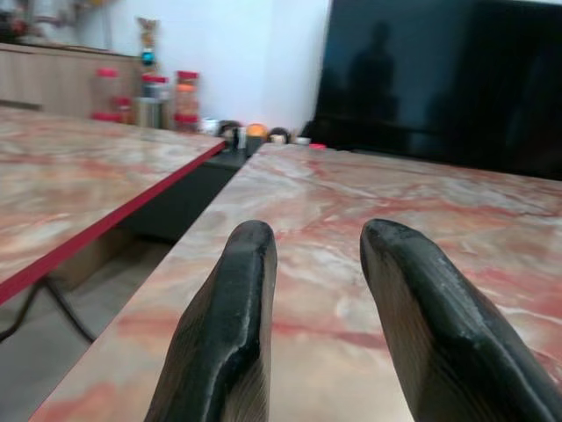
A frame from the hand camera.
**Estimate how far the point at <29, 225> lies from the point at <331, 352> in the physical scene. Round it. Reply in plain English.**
35 cm

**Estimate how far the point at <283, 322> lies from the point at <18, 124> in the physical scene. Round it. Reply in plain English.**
87 cm

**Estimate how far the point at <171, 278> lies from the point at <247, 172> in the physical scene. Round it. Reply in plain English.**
38 cm

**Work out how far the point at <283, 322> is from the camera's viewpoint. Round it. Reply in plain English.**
Roughly 28 cm.

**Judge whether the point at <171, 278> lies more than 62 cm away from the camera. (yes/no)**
No

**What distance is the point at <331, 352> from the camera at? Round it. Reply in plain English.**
Roughly 25 cm from the viewpoint.

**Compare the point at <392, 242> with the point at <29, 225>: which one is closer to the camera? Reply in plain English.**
That's the point at <392, 242>.

